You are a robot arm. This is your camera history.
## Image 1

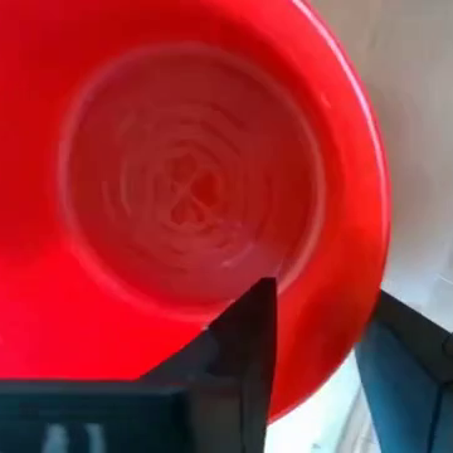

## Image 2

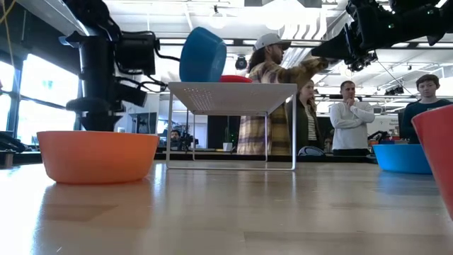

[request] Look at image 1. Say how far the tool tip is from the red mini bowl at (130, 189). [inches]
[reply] 2.8
